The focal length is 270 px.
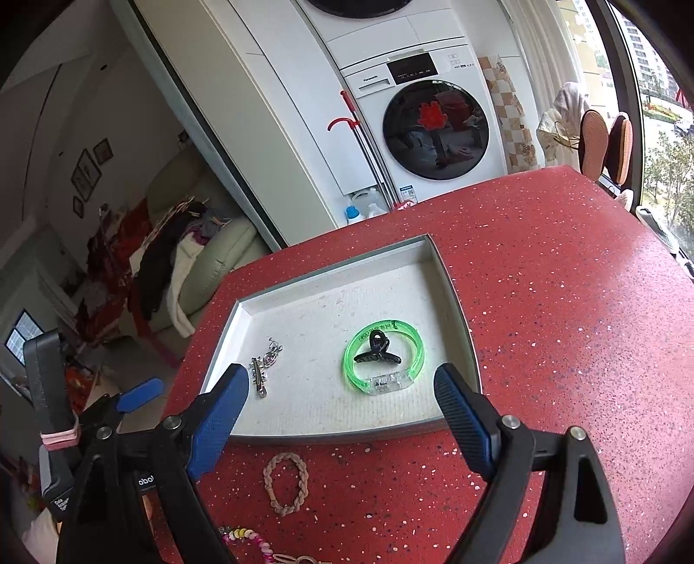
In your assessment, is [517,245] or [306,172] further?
[306,172]

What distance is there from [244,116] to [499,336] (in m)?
1.037

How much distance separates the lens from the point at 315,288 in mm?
355

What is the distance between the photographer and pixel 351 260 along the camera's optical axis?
0.324 meters

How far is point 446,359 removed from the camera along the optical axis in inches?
8.39

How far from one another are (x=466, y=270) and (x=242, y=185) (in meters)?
1.030

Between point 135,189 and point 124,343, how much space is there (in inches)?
65.38

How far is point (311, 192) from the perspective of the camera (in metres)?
1.001

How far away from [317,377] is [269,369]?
7.0 centimetres

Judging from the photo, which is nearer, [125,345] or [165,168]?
[165,168]

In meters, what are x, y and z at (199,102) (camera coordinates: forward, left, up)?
(0.733, 0.552, 0.761)

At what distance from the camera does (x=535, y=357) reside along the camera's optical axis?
0.568 feet

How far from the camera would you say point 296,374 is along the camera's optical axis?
275mm

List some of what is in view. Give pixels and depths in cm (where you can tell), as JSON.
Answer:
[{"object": "braided band", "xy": [285, 483]}, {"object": "tray", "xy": [330, 434], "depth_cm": 17.6}]

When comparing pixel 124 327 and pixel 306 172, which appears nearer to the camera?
pixel 306 172

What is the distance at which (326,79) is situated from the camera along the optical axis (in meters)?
0.882

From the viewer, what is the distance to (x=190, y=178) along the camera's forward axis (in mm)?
1287

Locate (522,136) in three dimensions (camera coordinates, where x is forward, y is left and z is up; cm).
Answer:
(89.1, -88.4, 77.4)
